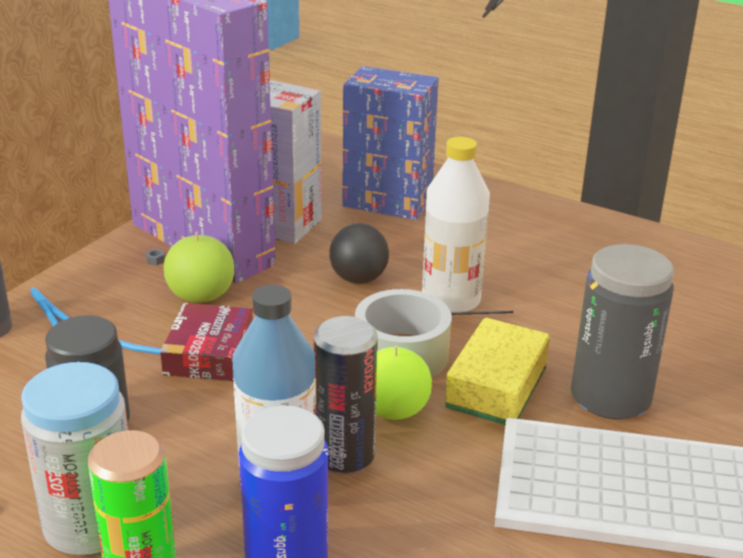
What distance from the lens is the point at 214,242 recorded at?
115.0 cm

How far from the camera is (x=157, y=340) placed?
43.58 inches

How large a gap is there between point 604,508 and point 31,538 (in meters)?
0.463

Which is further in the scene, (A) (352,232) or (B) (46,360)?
(A) (352,232)

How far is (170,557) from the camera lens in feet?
2.623

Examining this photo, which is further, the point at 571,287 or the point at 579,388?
the point at 571,287

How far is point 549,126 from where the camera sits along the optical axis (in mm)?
3862

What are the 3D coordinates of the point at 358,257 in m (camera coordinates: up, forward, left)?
(0.023, 1.166, 0.014)

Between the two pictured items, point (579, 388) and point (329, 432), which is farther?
point (579, 388)

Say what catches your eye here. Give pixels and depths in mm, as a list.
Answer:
- can [346,391]: 889 mm
- bottle [456,229]: 1109 mm

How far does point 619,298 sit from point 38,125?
34.39 inches

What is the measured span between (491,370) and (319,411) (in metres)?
0.182

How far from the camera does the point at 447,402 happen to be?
1017 millimetres

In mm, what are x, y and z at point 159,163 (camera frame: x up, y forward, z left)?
(130, 1222, 239)

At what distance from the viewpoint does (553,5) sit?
508.2 cm

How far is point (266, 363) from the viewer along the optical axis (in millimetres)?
832

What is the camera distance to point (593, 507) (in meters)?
0.887

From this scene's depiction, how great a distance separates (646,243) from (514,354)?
353 mm
